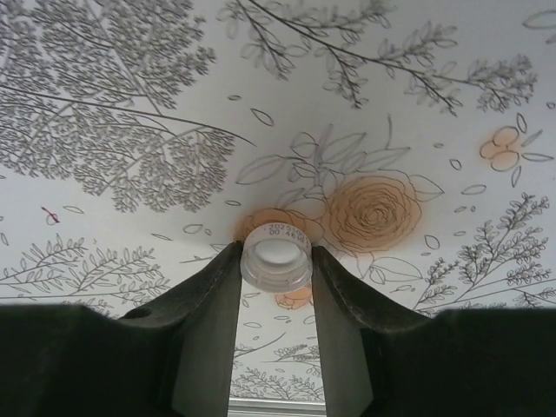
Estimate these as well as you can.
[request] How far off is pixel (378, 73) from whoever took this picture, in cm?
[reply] Approx. 10.8 cm.
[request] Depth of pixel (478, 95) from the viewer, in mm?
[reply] Approx. 111 mm.
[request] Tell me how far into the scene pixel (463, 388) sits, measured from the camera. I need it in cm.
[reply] Approx. 3.2 cm.
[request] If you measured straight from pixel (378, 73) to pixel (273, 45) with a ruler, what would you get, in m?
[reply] Approx. 0.034 m.
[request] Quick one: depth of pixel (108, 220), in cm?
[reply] Approx. 14.3 cm.
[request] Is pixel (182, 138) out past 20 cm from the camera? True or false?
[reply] False.
